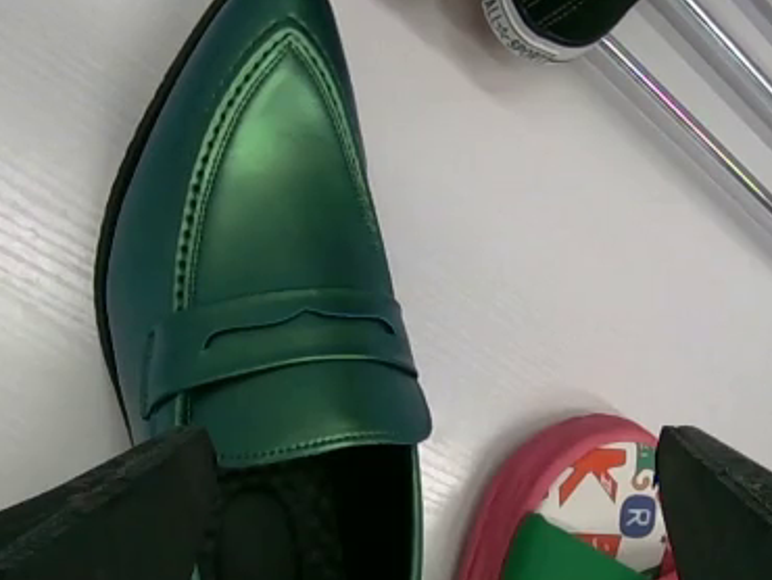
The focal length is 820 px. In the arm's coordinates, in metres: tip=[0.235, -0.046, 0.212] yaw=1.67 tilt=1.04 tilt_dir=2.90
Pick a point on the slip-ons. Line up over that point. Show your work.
Slip-ons: pixel (263, 361)
Where the gripper would land: (250, 428)
Gap right in the picture ≈ 0.005 m
Gap up in the picture ≈ 0.022 m
Picture right, in the arm's axes = (cos(yaw), sin(yaw)) = (cos(1.67), sin(1.67)) = (-0.099, 0.995)
Picture up, in the arm's axes = (-sin(yaw), cos(yaw)) = (-0.995, -0.099)
Move = gap right × picture right + gap up × picture up = 0.005 × (-0.099, 0.995) + 0.022 × (-0.995, -0.099) = (-0.022, 0.003) m
Goal = tip + move = (0.235, -0.046) + (-0.022, 0.003) = (0.213, -0.043) m
Distance to move = √((-0.022)² + 0.003²) = 0.022 m
Already lined up (within 0.02 m)? 0.022 ≥ 0.02, so no
